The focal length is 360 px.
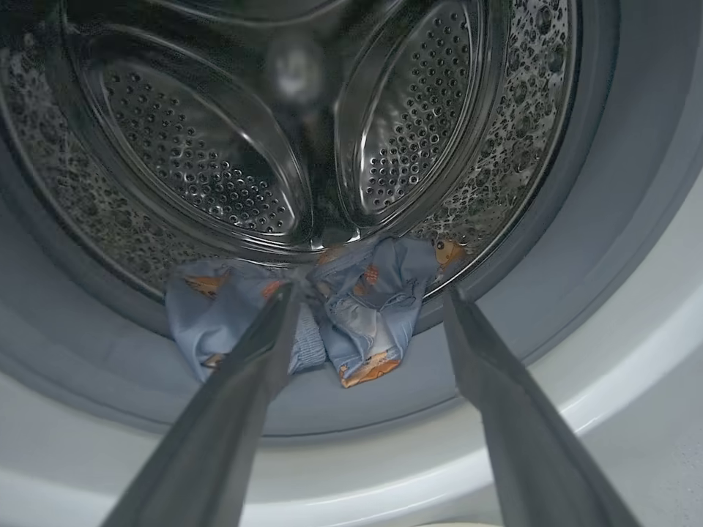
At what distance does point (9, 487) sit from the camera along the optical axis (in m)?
0.19

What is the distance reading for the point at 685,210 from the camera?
0.16 m

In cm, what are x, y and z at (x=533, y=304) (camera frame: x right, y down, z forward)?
(10.2, 2.4, 19.4)

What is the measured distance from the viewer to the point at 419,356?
8.86 inches

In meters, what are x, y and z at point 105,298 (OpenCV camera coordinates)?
(-0.130, 0.019, 0.199)

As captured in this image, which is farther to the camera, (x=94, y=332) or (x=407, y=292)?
(x=407, y=292)

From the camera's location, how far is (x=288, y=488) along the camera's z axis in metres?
0.24

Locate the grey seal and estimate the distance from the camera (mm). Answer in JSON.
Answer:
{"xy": [575, 242], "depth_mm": 181}

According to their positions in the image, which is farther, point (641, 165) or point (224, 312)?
point (224, 312)

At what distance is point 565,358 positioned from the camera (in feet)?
0.69

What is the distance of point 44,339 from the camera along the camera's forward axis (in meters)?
0.16

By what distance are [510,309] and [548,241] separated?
0.150 ft

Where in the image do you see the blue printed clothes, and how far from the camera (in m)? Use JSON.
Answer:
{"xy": [355, 308], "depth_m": 0.254}

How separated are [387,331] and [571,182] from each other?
0.14 m

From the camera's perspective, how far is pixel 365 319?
0.815 ft

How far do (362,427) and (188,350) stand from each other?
0.11 m

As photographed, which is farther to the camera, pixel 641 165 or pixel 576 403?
pixel 576 403

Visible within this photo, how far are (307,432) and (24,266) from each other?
6.15 inches

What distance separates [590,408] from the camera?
0.23 metres
